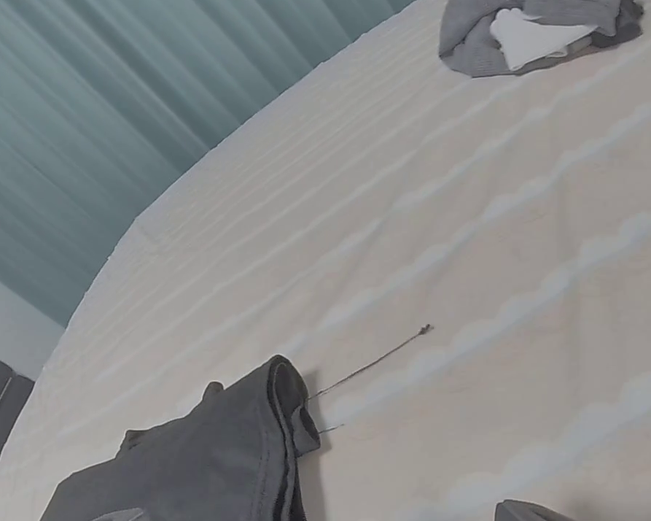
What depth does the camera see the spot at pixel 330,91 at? Roughly 0.804 m.
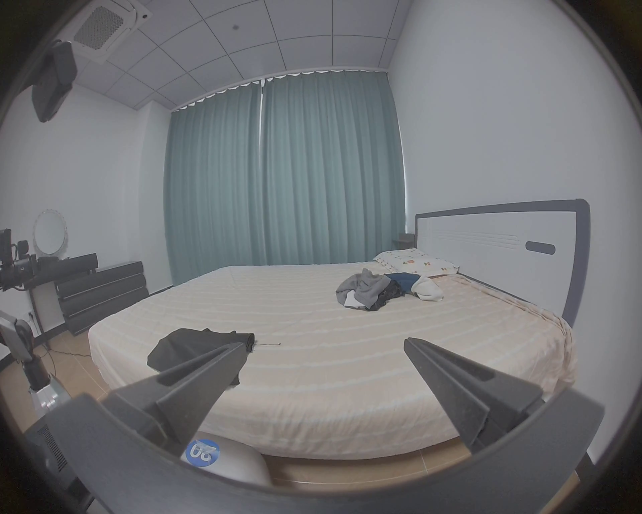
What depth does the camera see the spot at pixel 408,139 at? Roughly 1.534 m.
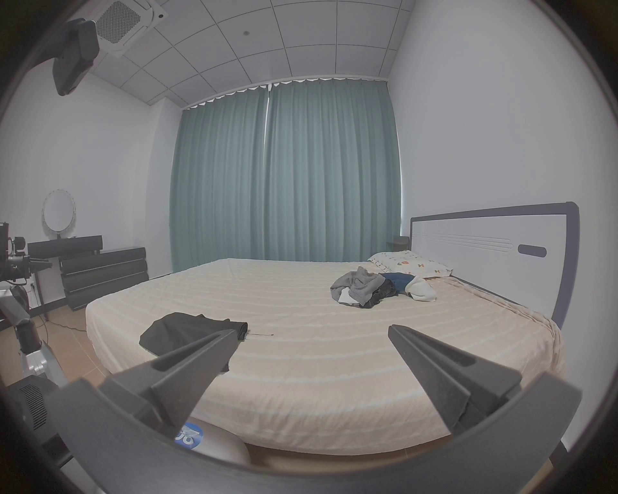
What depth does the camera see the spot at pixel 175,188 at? Roughly 2.089 m.
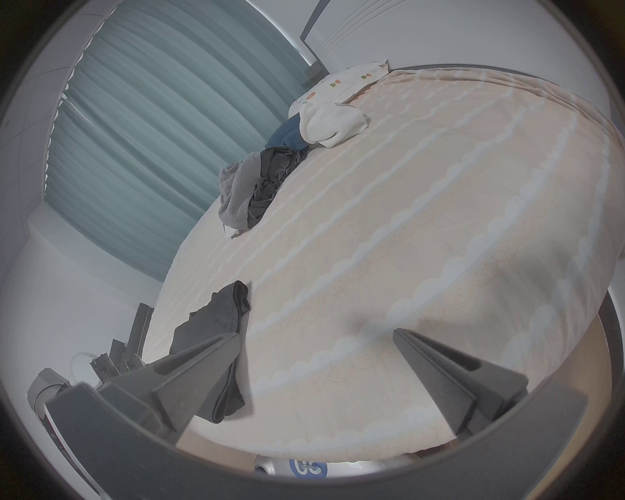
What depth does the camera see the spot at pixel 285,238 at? Roughly 0.284 m.
